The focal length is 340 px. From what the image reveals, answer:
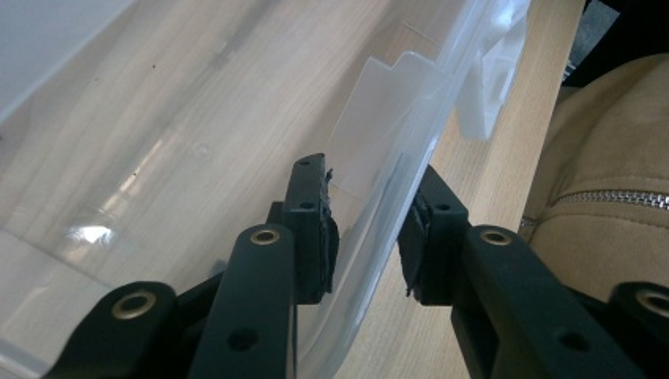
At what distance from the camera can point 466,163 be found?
20.2 cm

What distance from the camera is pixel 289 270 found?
0.065 meters

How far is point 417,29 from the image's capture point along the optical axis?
224 millimetres

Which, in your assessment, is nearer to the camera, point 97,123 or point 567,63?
point 97,123

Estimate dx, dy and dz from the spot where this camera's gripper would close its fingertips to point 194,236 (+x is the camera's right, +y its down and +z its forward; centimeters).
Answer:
(-6.9, 2.6, 5.0)

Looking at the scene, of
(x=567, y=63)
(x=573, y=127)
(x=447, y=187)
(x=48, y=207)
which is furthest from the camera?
(x=567, y=63)

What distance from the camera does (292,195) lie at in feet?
0.289

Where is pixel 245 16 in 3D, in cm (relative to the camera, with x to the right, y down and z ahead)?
(-5.2, -10.0, 19.7)

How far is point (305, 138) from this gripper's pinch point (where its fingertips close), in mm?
82

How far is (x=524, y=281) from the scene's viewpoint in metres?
0.061

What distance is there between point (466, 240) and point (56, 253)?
162mm

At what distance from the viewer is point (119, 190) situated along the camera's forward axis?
0.156 metres

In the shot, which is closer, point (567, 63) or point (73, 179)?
point (73, 179)

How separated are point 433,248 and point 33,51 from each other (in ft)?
0.674

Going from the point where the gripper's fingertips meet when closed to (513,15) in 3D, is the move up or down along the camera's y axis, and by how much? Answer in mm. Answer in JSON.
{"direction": "up", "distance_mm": 41}

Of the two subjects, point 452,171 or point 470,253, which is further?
point 452,171

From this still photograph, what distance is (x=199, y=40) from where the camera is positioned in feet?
0.611

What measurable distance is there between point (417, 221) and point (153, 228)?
12.4 centimetres

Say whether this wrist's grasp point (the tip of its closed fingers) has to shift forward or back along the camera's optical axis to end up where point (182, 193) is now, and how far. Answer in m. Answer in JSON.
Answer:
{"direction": "forward", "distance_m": 0.054}

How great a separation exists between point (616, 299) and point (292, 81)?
170 mm

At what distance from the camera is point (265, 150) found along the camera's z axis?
0.177 m

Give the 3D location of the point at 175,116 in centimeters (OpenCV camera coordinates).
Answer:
(-8.0, -3.7, 17.1)

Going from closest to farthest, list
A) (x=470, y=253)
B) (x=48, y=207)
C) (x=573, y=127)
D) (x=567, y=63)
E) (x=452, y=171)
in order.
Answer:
(x=470, y=253), (x=48, y=207), (x=452, y=171), (x=573, y=127), (x=567, y=63)

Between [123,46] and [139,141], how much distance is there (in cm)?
5.4

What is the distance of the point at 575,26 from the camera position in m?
0.262

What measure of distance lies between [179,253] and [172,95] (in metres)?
0.080

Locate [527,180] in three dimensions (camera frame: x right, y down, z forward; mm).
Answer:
(119, -6, 209)
